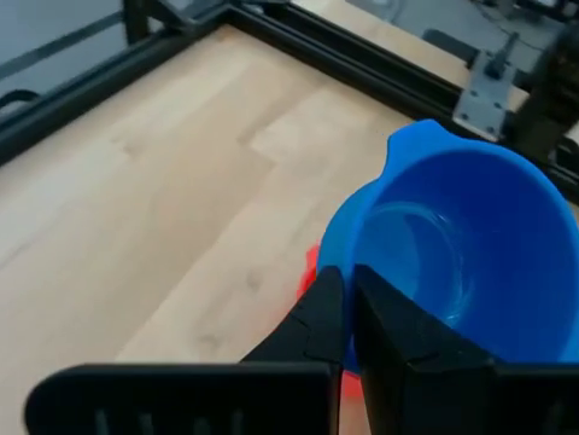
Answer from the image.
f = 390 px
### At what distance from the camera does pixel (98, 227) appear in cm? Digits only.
28

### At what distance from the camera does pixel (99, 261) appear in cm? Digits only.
26

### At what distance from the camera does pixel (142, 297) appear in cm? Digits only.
25

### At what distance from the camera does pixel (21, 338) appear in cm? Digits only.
23

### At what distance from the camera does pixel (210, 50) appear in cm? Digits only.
42

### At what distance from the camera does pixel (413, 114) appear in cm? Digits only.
42

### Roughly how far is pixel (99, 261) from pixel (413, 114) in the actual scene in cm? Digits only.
34

